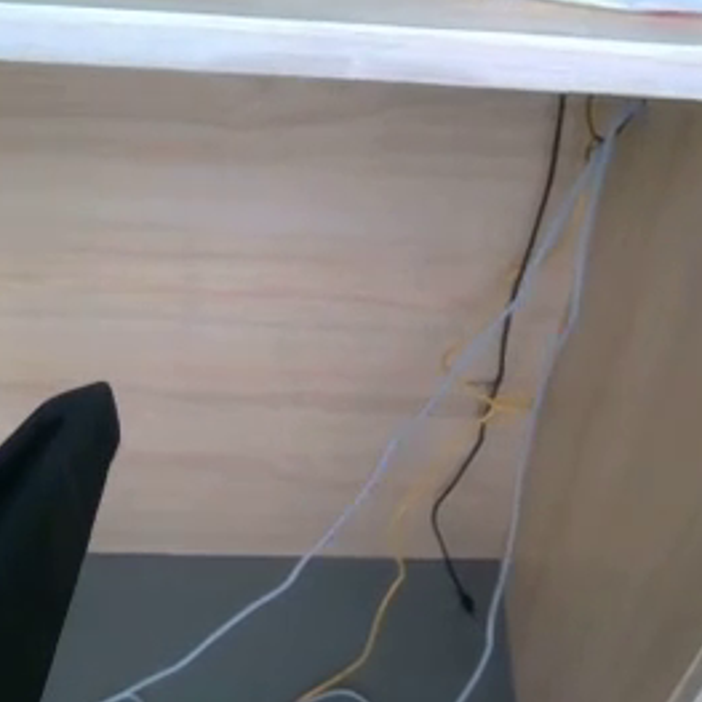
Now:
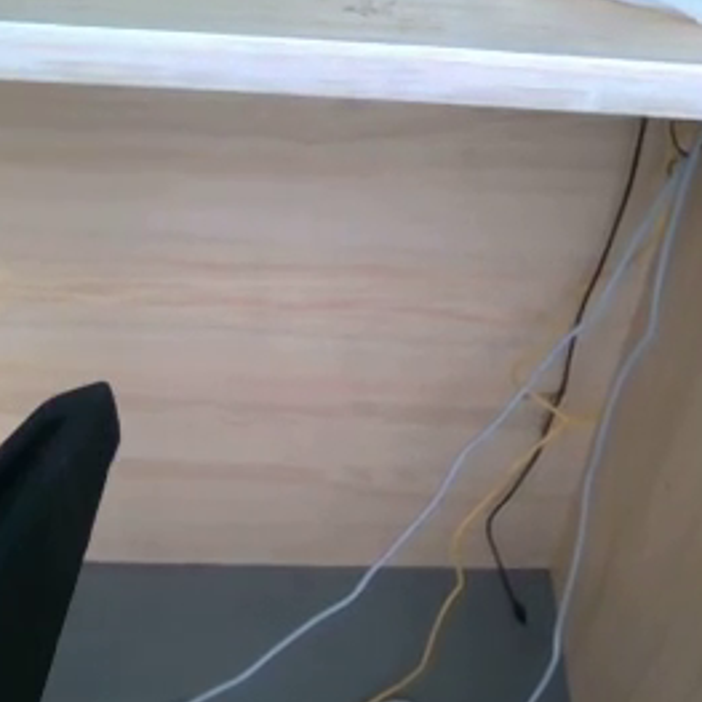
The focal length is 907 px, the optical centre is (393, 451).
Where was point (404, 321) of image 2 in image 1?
[337, 309]
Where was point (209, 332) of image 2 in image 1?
[142, 320]
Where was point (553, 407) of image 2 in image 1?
[488, 395]
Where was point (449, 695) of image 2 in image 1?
[390, 684]
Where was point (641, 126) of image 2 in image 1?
[560, 109]
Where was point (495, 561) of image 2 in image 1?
[440, 552]
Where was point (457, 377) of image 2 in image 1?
[393, 365]
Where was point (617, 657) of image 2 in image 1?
[551, 645]
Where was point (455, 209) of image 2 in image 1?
[380, 196]
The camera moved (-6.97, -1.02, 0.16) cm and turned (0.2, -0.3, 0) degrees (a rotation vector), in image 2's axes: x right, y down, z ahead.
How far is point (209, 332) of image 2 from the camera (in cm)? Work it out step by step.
Match in image 1: (142, 320)
Lens distortion: small
Corrected for the turn = (142, 320) rotated by (-0.2, 0.3, 0) degrees = (147, 323)
Parallax in x = 147 − 209 = -62 px
Pixels from centre = 147 − 393 = -246 px
Depth = (focal length × move right − pixels from centre × move ahead) / parallax = (907 × (-6.97) − (-246) × 0.16) / (-62) = (-6321.79 − (-39.36)) / (-62) = -6282.43 / (-62) = 101.3 cm
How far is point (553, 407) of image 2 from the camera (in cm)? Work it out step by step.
Match in image 1: (488, 395)
Lens distortion: small
Corrected for the turn = (488, 395) rotated by (-0.2, 0.3, 0) degrees = (493, 398)
Parallax in x = 493 − 553 = -60 px
Pixels from centre = 493 − 393 = 100 px
Depth = (focal length × move right − pixels from centre × move ahead) / parallax = (907 × (-6.97) − 100 × 0.16) / (-60) = (-6321.79 − 16) / (-60) = -6337.79 / (-60) = 105.6 cm
